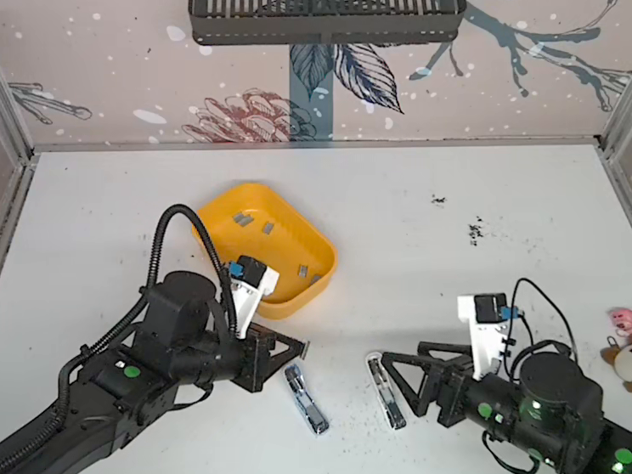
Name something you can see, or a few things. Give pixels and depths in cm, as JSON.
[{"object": "black hanging wire basket", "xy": [287, 0], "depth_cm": 107.4}, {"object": "brown plush toy keychain", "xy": [629, 353], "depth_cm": 91.6}]
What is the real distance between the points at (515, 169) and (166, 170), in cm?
68.8
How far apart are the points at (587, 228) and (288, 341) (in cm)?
64.2
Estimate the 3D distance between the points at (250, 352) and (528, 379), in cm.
29.3
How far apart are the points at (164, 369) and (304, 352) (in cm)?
20.7
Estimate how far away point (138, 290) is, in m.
0.628
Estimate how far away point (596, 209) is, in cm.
113.4
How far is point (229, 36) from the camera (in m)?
0.931
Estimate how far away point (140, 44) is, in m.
1.105
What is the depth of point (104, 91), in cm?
118.2
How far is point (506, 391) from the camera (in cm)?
65.5
